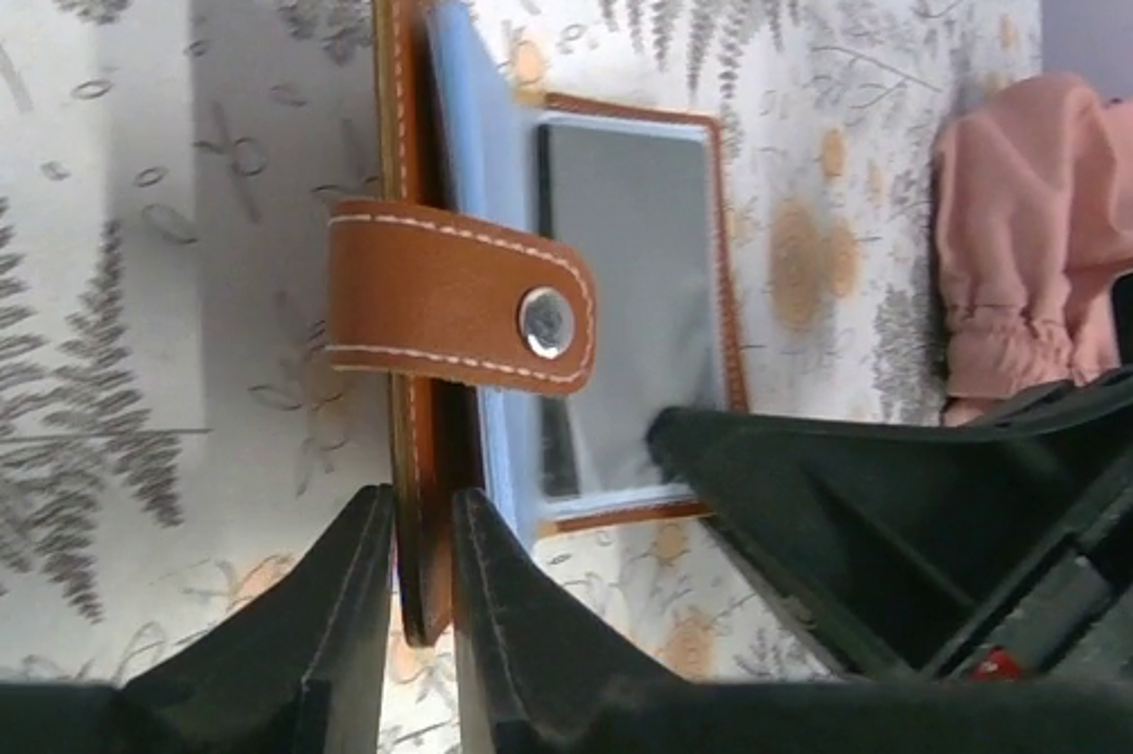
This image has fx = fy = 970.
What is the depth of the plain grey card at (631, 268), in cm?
23.7
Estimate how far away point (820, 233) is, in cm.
35.1
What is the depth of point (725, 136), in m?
0.30
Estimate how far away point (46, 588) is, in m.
0.14
